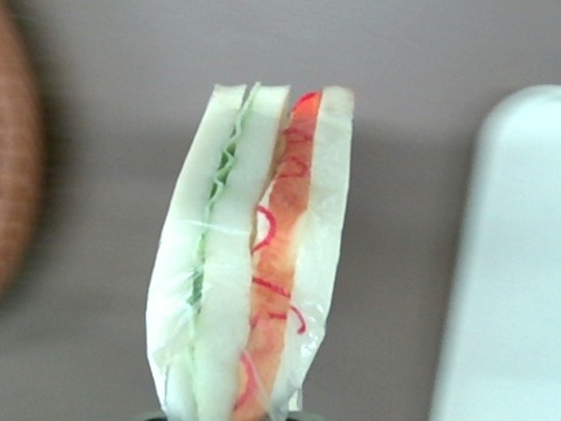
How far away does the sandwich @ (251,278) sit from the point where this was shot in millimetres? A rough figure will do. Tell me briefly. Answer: I'd say 123 millimeters.
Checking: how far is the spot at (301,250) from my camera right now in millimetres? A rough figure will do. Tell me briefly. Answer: Its depth is about 127 millimeters.
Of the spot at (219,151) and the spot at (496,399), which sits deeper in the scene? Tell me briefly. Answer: Farther: the spot at (496,399)
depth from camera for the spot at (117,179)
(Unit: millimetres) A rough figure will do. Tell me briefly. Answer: It's 312 millimeters away.
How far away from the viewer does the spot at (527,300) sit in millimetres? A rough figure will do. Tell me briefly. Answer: 325 millimeters from the camera.
